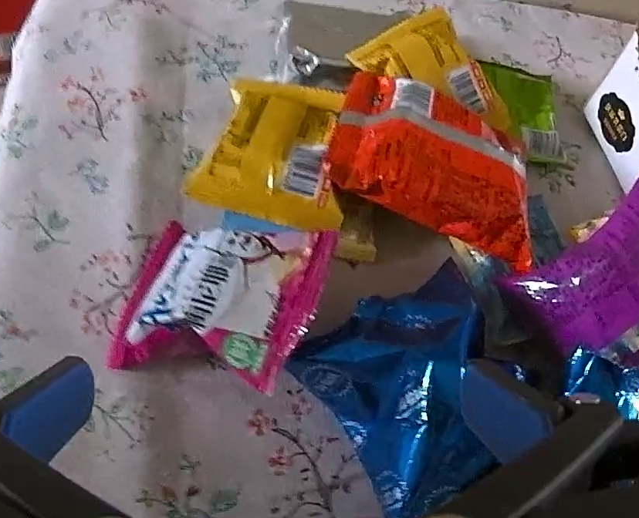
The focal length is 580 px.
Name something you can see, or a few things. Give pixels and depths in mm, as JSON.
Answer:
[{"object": "table", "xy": [70, 142], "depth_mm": 262}, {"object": "pink-and-white packet", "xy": [221, 297], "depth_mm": 192}, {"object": "orange packet", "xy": [433, 166], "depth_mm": 238}, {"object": "green packet", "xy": [525, 100], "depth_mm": 321}, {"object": "yellow packet", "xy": [271, 158], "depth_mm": 237}]

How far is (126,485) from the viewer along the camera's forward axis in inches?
7.59

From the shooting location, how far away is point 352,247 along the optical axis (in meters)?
0.25

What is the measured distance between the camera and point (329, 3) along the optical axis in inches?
14.34

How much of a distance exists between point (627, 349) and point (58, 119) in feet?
0.94

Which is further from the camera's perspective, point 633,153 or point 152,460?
point 633,153

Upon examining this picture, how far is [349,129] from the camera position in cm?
25.4

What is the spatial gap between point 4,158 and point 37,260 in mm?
67

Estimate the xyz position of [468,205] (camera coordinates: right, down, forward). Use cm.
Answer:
(6.2, -2.2, 23.2)

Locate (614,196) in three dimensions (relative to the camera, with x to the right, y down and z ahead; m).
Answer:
(0.180, -0.036, 0.315)

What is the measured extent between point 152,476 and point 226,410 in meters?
0.04

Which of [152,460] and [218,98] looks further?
[218,98]

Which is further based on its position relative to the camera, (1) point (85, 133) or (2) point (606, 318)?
(1) point (85, 133)

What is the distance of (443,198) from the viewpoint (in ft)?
0.76

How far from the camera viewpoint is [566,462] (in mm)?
76

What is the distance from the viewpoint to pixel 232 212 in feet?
0.79

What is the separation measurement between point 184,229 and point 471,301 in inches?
4.98

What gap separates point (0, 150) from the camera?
25.7 cm
